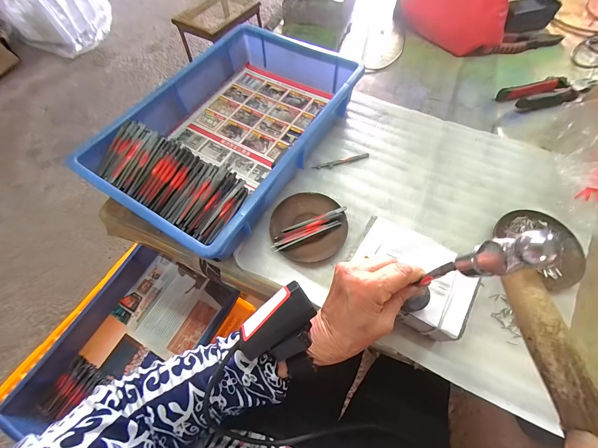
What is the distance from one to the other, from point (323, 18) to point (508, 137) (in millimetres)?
505

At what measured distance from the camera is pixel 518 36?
0.602m

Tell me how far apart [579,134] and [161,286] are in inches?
34.92

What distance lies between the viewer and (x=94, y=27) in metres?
1.532

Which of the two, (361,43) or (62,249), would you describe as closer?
(361,43)

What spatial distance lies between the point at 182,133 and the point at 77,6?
1.793m

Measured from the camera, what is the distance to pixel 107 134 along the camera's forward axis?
0.394 metres

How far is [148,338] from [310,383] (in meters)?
0.425

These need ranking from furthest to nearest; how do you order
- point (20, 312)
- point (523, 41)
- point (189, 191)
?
point (20, 312) → point (523, 41) → point (189, 191)

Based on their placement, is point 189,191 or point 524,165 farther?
point 524,165

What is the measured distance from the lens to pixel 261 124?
50.2cm

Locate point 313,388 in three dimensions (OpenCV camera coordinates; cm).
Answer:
(2.3, 25.3, 39.7)

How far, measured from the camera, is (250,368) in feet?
0.761

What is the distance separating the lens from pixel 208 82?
1.682ft

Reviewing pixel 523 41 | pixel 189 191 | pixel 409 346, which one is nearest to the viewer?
pixel 409 346

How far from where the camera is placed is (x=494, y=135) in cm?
47.7

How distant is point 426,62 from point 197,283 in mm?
753

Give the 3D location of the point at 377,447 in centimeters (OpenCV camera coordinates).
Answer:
(10.8, 30.8, 35.7)

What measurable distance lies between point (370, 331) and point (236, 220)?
19.8cm

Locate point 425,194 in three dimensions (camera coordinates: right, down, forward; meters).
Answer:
(0.207, -0.049, 0.425)

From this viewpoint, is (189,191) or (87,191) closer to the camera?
(189,191)

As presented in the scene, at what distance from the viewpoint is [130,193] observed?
386 mm

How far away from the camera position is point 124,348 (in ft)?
1.978
